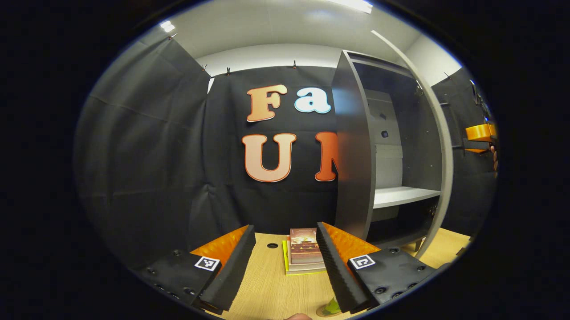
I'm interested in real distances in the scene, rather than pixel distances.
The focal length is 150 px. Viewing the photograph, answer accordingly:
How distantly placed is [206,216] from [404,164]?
1158mm

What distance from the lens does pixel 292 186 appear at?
77.2cm

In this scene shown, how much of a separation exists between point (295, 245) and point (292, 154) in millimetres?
525

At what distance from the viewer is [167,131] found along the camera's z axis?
50.8 cm

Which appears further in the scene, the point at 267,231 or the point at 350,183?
the point at 267,231

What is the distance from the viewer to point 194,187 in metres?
0.689

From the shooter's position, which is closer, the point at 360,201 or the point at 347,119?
the point at 360,201

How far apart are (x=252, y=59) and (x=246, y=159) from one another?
111.3 cm

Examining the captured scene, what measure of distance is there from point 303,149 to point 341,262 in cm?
72.7

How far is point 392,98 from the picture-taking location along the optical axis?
0.549 meters

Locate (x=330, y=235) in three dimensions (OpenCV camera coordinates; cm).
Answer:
(4.4, 8.0, 11.2)

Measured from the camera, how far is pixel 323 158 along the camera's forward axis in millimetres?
748

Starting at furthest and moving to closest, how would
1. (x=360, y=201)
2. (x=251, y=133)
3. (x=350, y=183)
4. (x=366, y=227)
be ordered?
(x=251, y=133)
(x=350, y=183)
(x=360, y=201)
(x=366, y=227)

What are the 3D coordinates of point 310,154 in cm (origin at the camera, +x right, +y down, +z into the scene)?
(14.4, -4.5, 76.5)

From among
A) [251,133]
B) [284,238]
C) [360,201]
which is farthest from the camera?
[251,133]

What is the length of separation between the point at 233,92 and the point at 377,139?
0.981 metres

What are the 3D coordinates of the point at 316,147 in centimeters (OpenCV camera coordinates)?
(17.9, -8.4, 76.2)

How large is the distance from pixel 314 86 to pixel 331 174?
2.168ft

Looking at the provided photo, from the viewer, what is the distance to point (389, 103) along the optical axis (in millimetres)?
578

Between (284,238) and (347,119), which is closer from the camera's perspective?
(347,119)

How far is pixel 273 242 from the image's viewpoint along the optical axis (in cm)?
65.8

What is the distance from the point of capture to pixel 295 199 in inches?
30.18

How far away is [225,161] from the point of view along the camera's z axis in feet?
2.801
